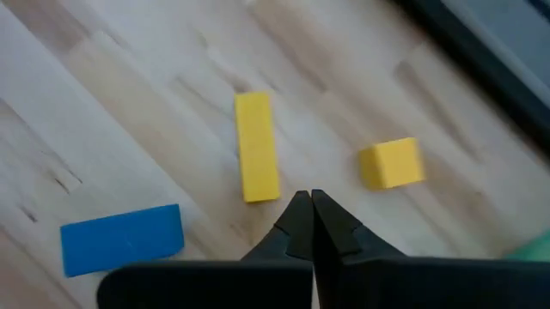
1. What is the distance between the camera and the spot at pixel (170, 225)?
A) 0.09 metres B) 0.05 metres C) 0.16 metres
C
2. Give an estimate of the distance between the yellow bar @ (256, 159) and the yellow cube @ (393, 163).
A) 0.03 metres B) 0.06 metres C) 0.09 metres D) 0.04 metres
C
3. In this image, is the yellow cube @ (393, 163) over 0.3 metres away from the camera?
A) No B) Yes
A
4. Find the real distance, not the image one, between the blue bar @ (123, 239) and the spot at pixel (260, 126).
A) 0.18 metres B) 0.04 metres C) 0.11 metres D) 0.06 metres
C
5. What's the distance from my viewpoint to the yellow bar @ (256, 159)?
A) 0.08 metres B) 0.19 metres C) 0.12 metres
B
6. Tell me the distance from the viewpoint to the blue bar @ (123, 239).
A) 0.10 metres B) 0.07 metres C) 0.04 metres D) 0.16 metres
D
